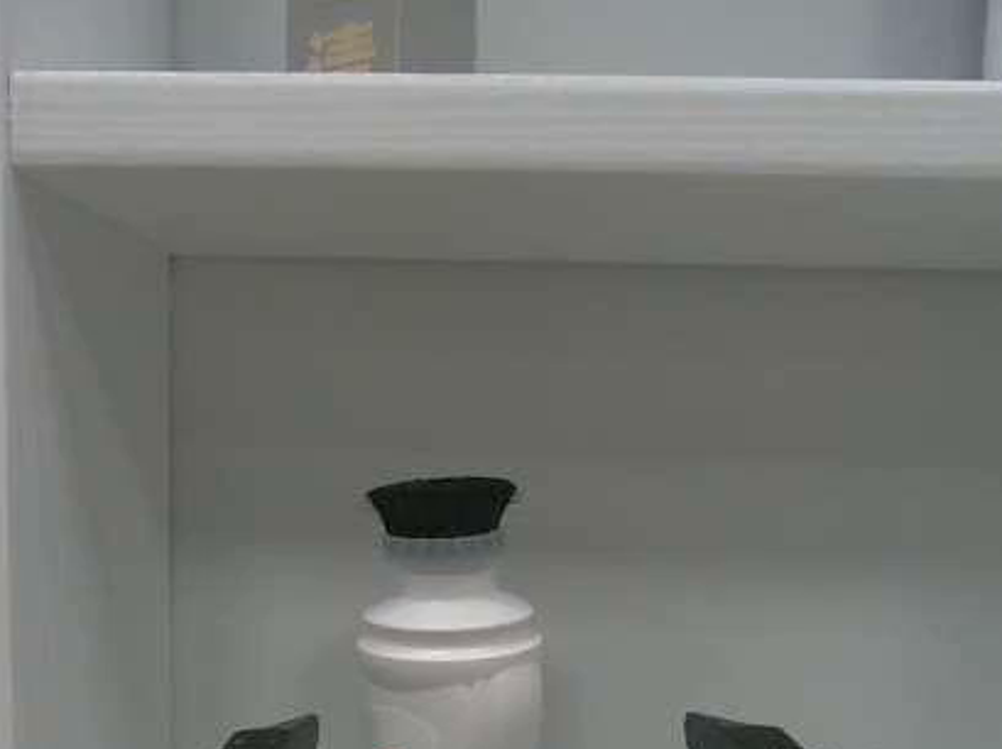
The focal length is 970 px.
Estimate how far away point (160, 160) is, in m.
0.179
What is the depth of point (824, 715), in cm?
27.6
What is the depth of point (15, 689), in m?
0.187
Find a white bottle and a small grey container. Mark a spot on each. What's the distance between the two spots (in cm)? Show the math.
White bottle: at (447, 691), depth ≈ 19.5 cm
Small grey container: at (380, 20), depth ≈ 20.9 cm
Difference across the image ≈ 14.4 cm
Depth difference = 20.9 - 19.5 = 1.4 cm
Straight-line distance = √(difference across the image² + depth difference²) = √(14.4² + 1.4²) = 14.5 cm
